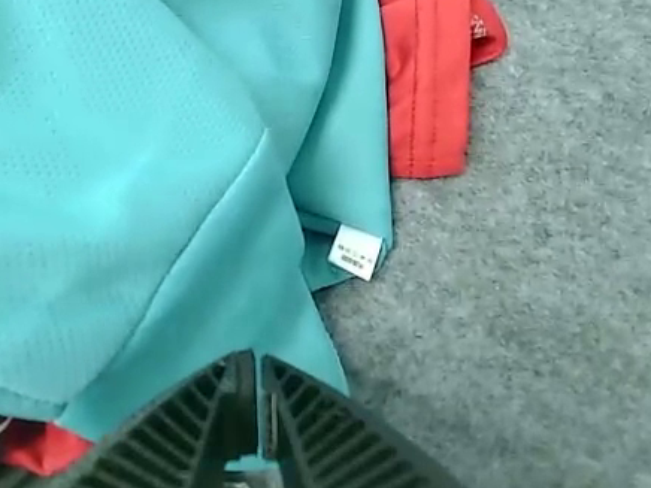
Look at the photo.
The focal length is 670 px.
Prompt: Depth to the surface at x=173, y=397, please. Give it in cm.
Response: ~11.1 centimetres

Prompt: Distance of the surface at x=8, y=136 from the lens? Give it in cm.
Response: ~11.3 centimetres

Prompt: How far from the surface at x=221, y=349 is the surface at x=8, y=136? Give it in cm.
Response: ~6.0 centimetres

